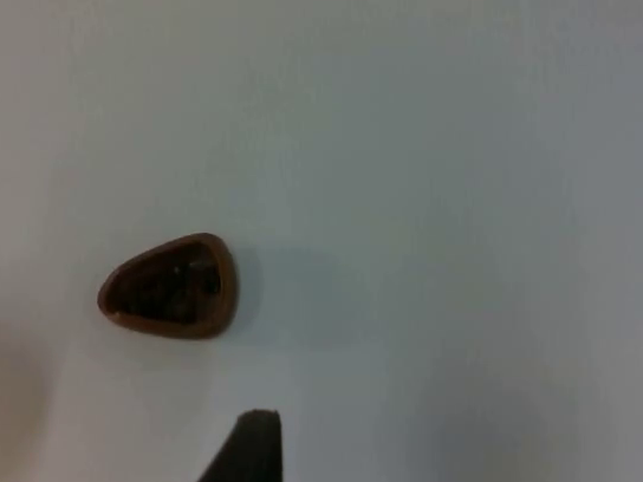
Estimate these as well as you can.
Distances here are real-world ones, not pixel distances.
<question>how far is it the point at (64, 349) to the point at (129, 241)</question>
<answer>approx 89 millimetres</answer>
<question>how far is it the point at (397, 468) to the cup at (169, 287)</question>
<answer>approx 195 millimetres</answer>
<question>how far is it the point at (596, 339) to the point at (454, 249)</question>
<answer>approx 106 millimetres</answer>
<question>how far is it the point at (75, 275) to the point at (636, 265)</question>
<answer>approx 385 millimetres</answer>
<question>Say the depth of the point at (596, 339).</question>
<answer>It's roughly 456 millimetres from the lens.</answer>
<question>please estimate depth for the cup at (169, 287)</question>
<answer>About 497 millimetres from the camera.</answer>
<question>At what distance from the camera does the point at (129, 241) appear?</question>
<answer>526 millimetres, roughly.</answer>
